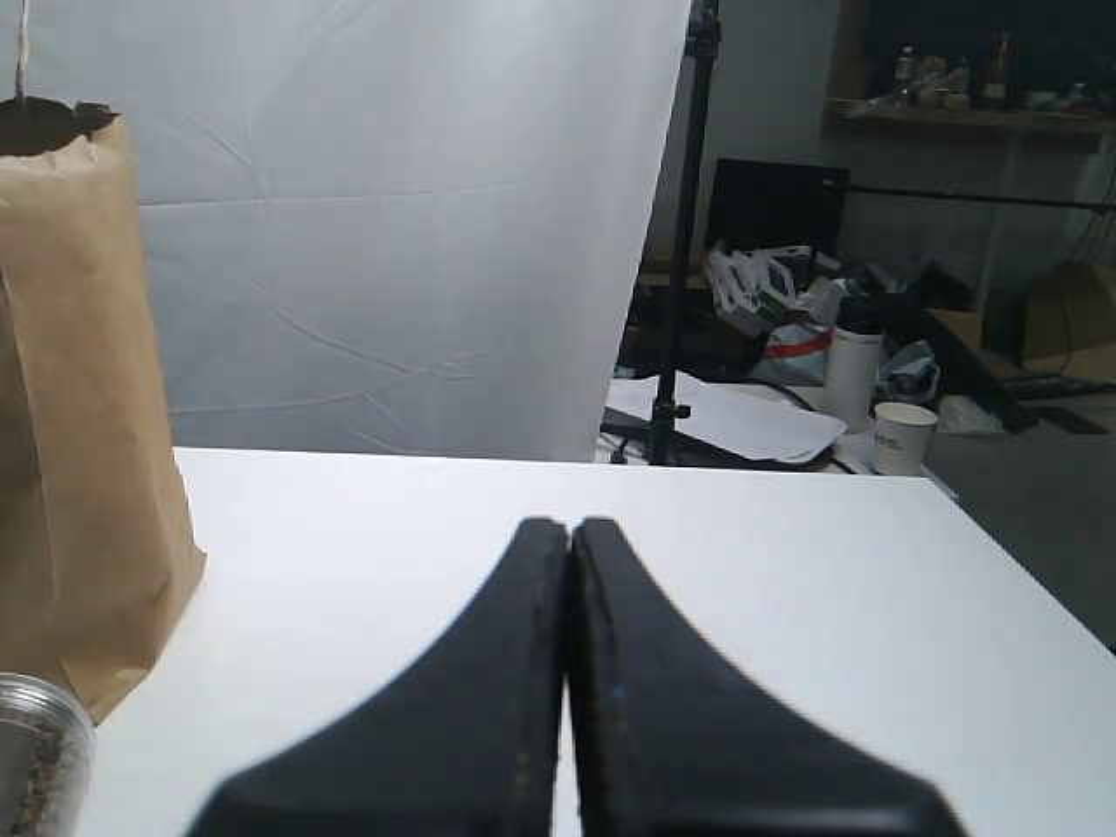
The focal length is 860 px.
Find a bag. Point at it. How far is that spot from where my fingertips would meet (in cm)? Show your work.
Where the fingertips would meet: pixel (567, 624), depth ≈ 12.0 cm
Bag: pixel (70, 400), depth ≈ 34.4 cm
Forward = object depth - fingertip depth = 34.4 - 12.0 = 22.4 cm
Right of the fingertips ≈ -19.4 cm
Down from the fingertips ≈ -2.7 cm
Straight-line distance = √(forward² + right² + down²) = √(22.4² + (-19.4)² + (-2.7)²) = 29.8 cm
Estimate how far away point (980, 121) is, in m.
3.253
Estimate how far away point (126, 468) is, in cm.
38.5
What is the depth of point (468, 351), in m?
1.037
